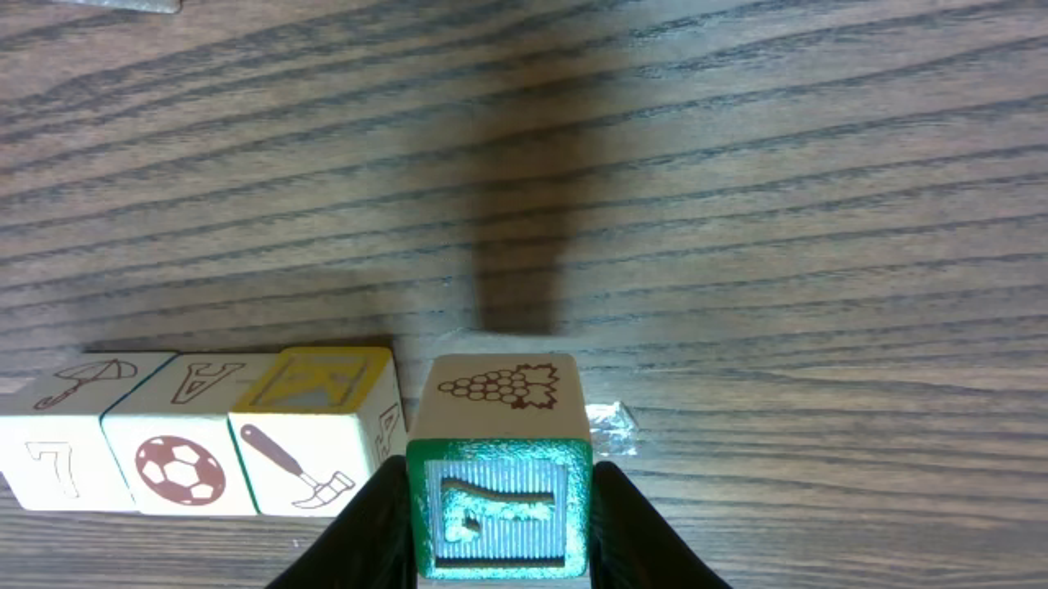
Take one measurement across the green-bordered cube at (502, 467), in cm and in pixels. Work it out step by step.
Physical span ≈ 2.8 cm
Endpoints: (408, 467), (590, 467)
Span in the image = 590 − 408 = 182 px
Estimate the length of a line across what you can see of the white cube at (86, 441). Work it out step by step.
Physical span ≈ 4.0 cm
Endpoints: (86, 354), (86, 509)
Span in the image = 509 − 354 = 155 px
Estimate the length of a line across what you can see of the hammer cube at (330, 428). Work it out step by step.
Physical span ≈ 3.8 cm
Endpoints: (238, 445), (401, 416)
Span in the image = √((401 − 238)² + (445 − 416)²) = 166 px
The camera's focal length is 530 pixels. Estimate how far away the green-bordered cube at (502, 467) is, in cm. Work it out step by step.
Distance = focal length × physical span ÷ span in the image = 530 × 2.8 ÷ 182 = 8.2 cm
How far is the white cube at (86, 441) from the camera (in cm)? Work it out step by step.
Distance = focal length × physical span ÷ span in the image = 530 × 4.0 ÷ 155 = 13.7 cm
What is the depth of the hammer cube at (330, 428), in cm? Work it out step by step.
Distance = focal length × physical span ÷ span in the image = 530 × 3.8 ÷ 166 = 12.1 cm
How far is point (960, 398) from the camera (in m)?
0.136
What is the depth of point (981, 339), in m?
0.129
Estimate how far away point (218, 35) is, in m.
0.112
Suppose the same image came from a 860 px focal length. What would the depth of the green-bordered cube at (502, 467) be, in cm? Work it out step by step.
Distance = focal length × physical span ÷ span in the image = 860 × 2.8 ÷ 182 = 13.2 cm
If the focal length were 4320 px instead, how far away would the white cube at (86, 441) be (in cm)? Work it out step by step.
Distance = focal length × physical span ÷ span in the image = 4320 × 4.0 ÷ 155 = 111.5 cm
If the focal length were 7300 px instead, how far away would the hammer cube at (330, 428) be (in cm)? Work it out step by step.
Distance = focal length × physical span ÷ span in the image = 7300 × 3.8 ÷ 166 = 167.1 cm
